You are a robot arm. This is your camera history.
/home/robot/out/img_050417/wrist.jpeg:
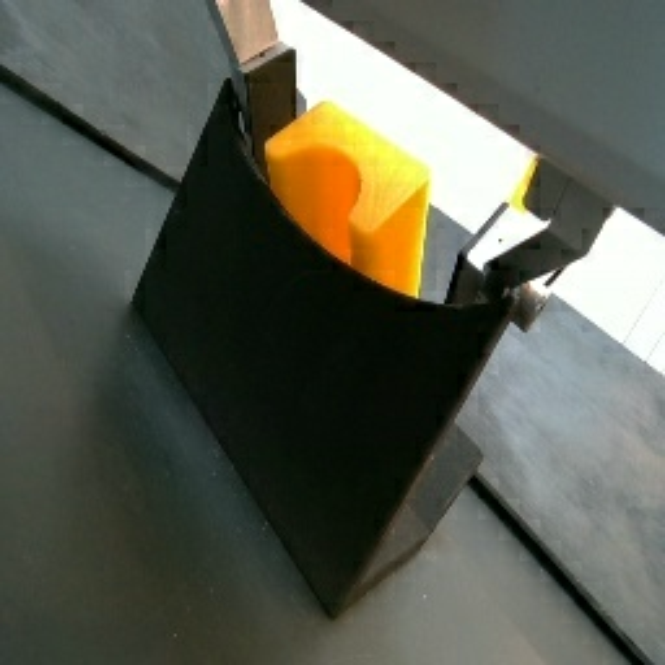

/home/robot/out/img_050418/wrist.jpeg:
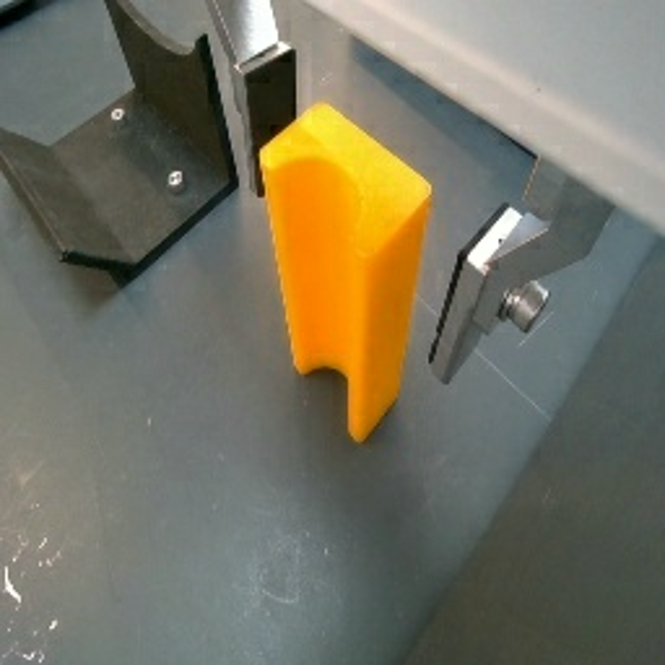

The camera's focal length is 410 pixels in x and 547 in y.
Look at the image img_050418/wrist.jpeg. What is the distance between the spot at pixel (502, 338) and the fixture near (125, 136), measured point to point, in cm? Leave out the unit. 26.6
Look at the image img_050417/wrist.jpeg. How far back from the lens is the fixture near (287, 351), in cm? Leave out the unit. 12.1
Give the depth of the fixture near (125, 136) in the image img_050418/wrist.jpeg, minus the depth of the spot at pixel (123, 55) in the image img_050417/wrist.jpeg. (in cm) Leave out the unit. -5.9
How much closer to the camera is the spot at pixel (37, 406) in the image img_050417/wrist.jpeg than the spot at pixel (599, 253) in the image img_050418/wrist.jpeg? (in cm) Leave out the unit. 14.0
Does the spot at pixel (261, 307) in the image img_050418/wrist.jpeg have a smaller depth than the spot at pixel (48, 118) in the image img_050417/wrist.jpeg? Yes
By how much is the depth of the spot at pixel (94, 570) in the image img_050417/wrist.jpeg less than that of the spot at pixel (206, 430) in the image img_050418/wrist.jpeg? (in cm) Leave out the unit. 12.5
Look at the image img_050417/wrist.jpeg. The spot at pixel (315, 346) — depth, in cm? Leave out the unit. 11.6
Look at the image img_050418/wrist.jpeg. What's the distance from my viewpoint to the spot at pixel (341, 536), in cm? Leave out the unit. 17.5
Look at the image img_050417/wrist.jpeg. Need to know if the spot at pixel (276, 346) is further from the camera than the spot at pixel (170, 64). No
